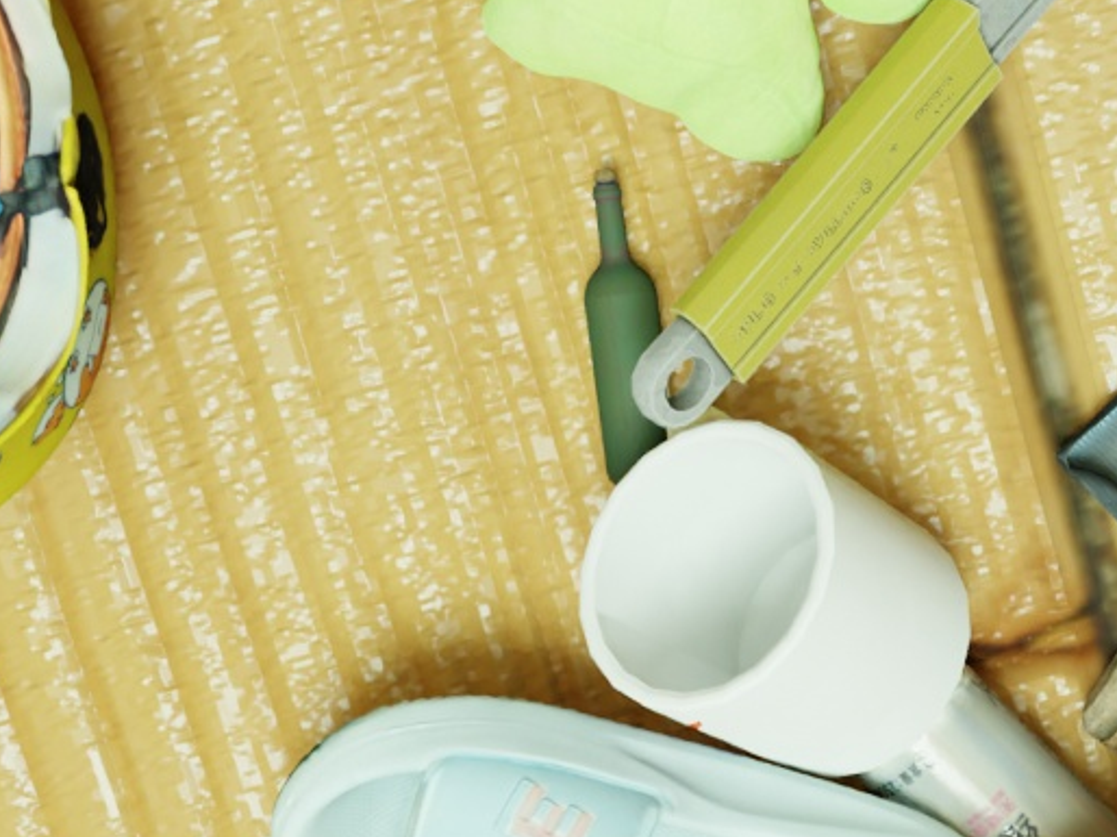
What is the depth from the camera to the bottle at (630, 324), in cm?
66.8
